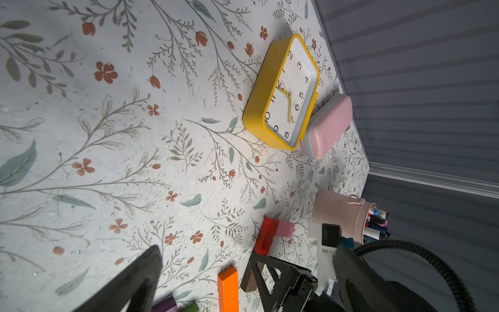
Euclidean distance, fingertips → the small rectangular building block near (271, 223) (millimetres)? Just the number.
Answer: 231
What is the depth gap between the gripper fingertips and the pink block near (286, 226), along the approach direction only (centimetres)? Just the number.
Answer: 18.9
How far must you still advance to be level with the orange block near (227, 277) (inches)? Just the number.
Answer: 3.7
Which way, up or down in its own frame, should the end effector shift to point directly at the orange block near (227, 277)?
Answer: down
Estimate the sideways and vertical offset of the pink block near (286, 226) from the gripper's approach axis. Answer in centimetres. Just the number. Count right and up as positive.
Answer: (7.5, -18.7)
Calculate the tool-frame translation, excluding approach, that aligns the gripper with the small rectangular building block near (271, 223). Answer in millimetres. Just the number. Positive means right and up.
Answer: (39, -155)
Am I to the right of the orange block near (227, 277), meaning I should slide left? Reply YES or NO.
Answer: YES.
